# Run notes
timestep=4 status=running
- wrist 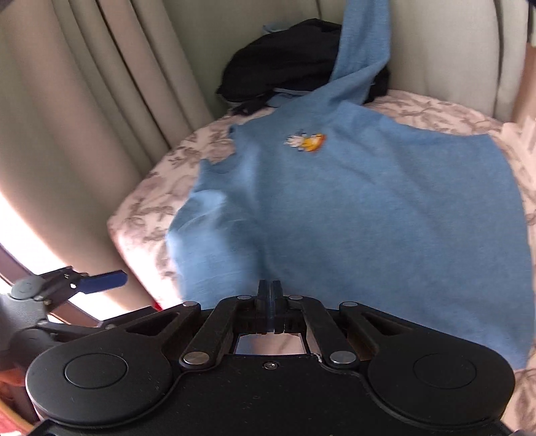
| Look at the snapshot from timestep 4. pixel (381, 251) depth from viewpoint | 212 millimeters. |
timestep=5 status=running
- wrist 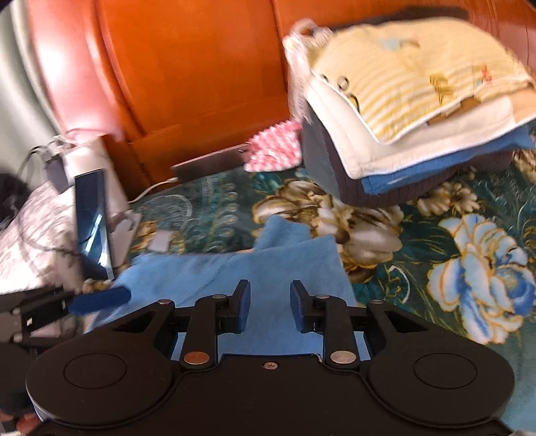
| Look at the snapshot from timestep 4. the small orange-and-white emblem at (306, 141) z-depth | 341 millimeters. |
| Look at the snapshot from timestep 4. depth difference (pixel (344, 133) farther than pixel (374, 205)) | 89 millimeters. |
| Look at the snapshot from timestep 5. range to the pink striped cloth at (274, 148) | 438 millimeters. |
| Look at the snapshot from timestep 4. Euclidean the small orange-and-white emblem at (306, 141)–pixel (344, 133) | 56 millimeters. |
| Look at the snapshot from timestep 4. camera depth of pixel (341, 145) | 319 millimeters. |
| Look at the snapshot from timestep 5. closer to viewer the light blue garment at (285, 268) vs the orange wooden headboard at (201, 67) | The light blue garment. |
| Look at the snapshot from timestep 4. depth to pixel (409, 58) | 359 millimeters. |
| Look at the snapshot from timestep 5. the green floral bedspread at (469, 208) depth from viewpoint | 309 millimeters. |
